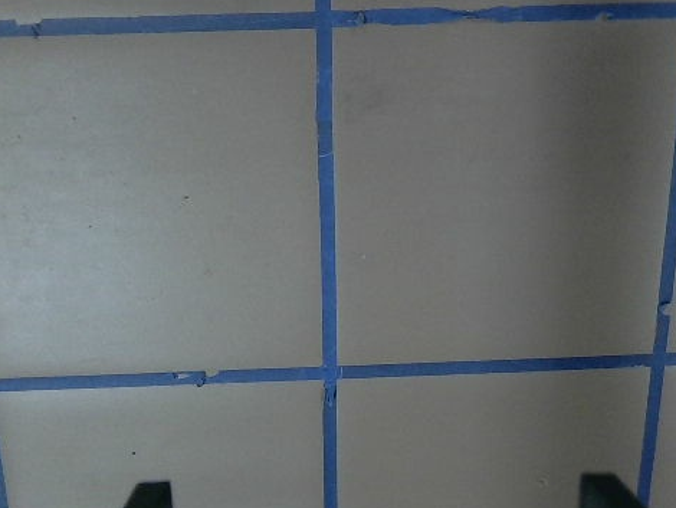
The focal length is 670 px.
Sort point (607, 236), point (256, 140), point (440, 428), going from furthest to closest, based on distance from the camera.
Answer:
point (440, 428) → point (607, 236) → point (256, 140)

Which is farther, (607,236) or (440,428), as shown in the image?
(440,428)

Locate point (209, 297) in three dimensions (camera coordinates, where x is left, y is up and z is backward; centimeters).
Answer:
(8.9, -3.0, -46.0)

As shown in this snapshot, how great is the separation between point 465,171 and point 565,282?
0.108 metres

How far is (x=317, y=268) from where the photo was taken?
0.459 m

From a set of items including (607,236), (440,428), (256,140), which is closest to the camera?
(256,140)

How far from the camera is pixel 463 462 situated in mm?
503

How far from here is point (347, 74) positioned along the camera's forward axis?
0.428 meters

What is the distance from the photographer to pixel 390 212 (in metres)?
0.452

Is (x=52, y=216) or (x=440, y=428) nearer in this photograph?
(x=52, y=216)

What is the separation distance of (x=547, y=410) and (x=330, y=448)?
162 mm

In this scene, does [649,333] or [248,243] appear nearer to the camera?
[248,243]

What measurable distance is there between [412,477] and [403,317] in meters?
0.127

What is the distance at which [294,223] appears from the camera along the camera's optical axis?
0.451m

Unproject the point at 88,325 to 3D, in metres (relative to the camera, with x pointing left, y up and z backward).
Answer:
(0.173, -0.050, -0.460)

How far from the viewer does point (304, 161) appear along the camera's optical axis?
1.444ft

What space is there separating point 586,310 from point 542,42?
0.613ft

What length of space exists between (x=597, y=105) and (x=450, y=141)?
0.098 m

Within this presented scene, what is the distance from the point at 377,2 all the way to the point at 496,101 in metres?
0.100

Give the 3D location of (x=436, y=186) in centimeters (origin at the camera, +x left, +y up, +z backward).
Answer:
(-6.6, 4.5, -45.0)

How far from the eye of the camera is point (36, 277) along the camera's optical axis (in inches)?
17.69

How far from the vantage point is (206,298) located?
0.460 m

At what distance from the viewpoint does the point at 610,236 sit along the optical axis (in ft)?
1.526
